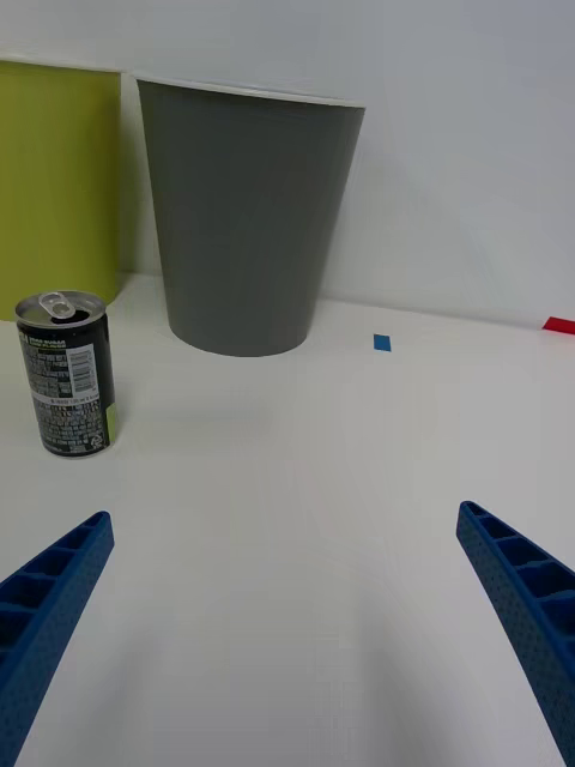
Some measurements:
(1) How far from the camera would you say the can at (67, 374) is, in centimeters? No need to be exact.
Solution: Approx. 29cm
